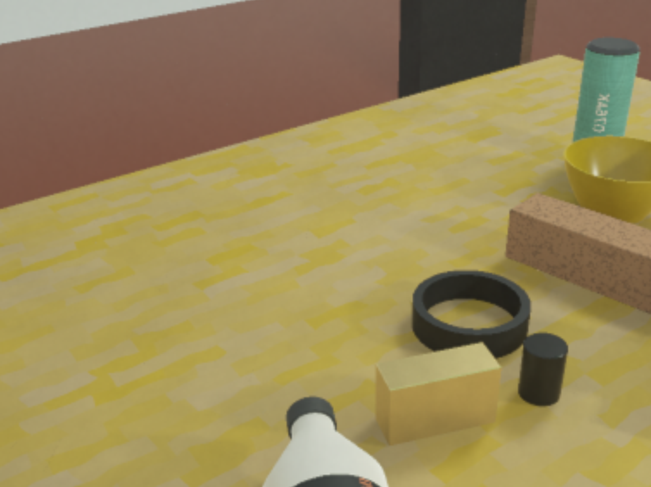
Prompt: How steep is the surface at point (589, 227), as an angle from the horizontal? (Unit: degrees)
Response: Roughly 2 deg.

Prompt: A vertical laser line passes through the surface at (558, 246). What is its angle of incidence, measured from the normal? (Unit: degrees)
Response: Roughly 90 deg.

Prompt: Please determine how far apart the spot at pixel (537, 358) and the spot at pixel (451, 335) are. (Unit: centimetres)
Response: Roughly 7.7 cm.

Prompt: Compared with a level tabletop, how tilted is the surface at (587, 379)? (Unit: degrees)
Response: Roughly 0 deg.

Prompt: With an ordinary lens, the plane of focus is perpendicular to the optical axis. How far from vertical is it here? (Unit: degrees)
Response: Roughly 29 deg.

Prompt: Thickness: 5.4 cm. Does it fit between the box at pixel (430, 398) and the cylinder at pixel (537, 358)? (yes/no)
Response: No.

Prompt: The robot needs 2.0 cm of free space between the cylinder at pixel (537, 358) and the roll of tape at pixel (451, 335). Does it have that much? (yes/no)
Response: Yes.

